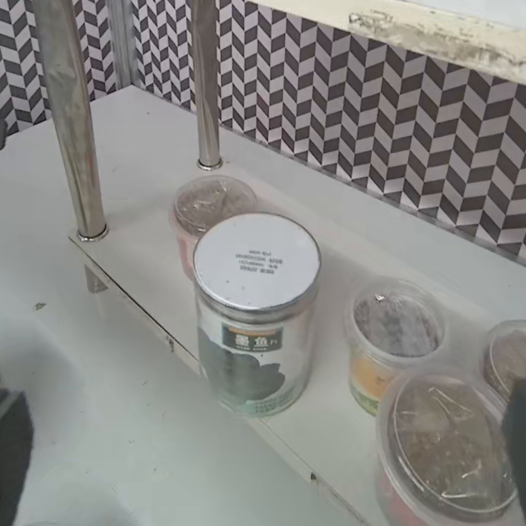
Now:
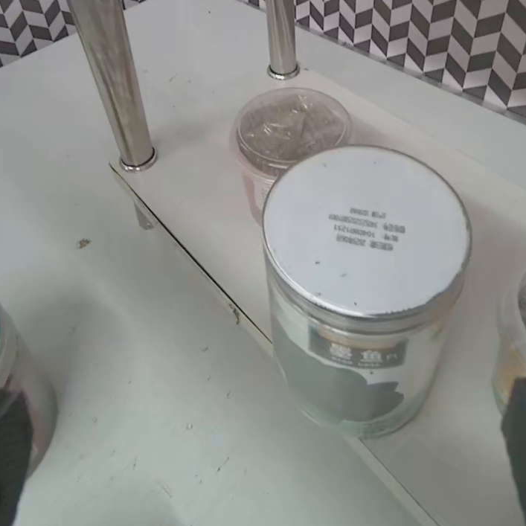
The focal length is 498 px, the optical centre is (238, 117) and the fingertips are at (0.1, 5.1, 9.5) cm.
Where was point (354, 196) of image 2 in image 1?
[252, 242]
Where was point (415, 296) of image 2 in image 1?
[286, 297]
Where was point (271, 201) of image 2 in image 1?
[199, 247]
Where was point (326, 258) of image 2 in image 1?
[233, 279]
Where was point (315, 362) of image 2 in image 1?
[226, 353]
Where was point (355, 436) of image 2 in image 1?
[254, 416]
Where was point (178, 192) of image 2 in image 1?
[126, 254]
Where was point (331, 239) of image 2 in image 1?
[236, 268]
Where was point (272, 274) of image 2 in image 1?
[198, 291]
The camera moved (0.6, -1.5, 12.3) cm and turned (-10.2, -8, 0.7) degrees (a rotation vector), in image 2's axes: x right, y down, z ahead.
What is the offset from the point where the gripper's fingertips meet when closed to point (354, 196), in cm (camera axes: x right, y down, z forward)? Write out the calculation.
In image 1: (252, 242)
Lens distortion: small, but non-square pixels can throw off triangulation
Estimated depth ≈ 21.9 cm
Right of the camera ≈ 5.1 cm
Down from the camera ≈ 3.2 cm
Offset = (right, down, depth) - fingertips = (5.1, 3.2, 21.9) - (0.1, 5.1, 9.5) = (5.0, -1.9, 12.4) cm
Would the fingertips close on that exact spot? no
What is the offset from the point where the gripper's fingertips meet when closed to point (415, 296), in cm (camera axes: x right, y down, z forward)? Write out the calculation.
In image 1: (286, 297)
Lens distortion: small, but non-square pixels can throw off triangulation
Estimated depth ≈ 18.3 cm
Right of the camera ≈ 6.4 cm
Down from the camera ≈ 6.1 cm
Offset = (right, down, depth) - fingertips = (6.4, 6.1, 18.3) - (0.1, 5.1, 9.5) = (6.3, 1.0, 8.8) cm
Would the fingertips close on that exact spot? no
